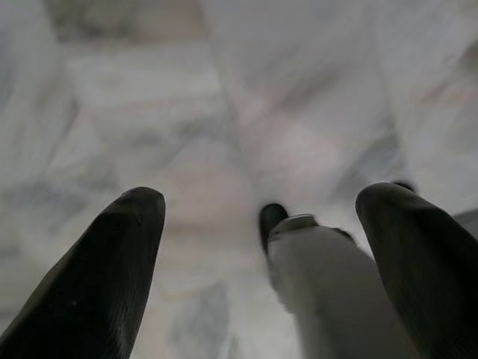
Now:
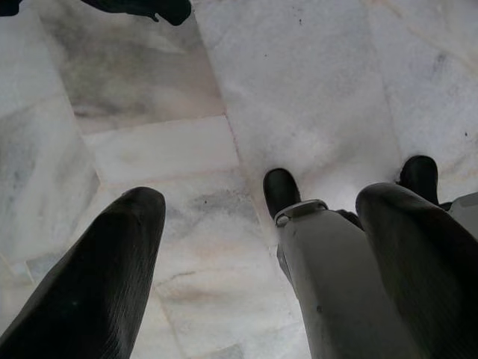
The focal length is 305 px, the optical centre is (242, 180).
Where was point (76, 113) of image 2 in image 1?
[58, 37]
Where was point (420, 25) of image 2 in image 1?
out of view
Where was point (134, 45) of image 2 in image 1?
out of view
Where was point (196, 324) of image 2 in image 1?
[176, 260]
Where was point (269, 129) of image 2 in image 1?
[252, 53]
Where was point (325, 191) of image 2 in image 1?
[308, 118]
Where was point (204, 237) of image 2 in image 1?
[185, 165]
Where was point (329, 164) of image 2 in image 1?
[313, 90]
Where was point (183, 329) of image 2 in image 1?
[162, 265]
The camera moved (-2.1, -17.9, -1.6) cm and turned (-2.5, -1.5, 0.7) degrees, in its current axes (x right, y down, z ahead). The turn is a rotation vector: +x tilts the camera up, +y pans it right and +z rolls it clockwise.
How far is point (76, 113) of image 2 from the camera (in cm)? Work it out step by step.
Match in image 1: (58, 37)
Lens distortion: small
Without the rotation = (58, 37) rotated by (2.5, 1.5, -0.7) degrees = (63, 25)
Disparity in y = 25 − 113 = -88 px
Pixels from centre = 25 − 180 = -155 px
Depth = (focal length × move down − pixels from centre × move ahead) ÷ disparity = (305 × (-17.9) − (-155) × (-1.6)) ÷ (-88) = (-5459.5 − 248) ÷ (-88) = -5707.5 ÷ (-88) = 64.9 cm
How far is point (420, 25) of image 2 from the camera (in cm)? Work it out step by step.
Match in image 1: out of view, so can't triangulate
Depth ≈ 58.6 cm
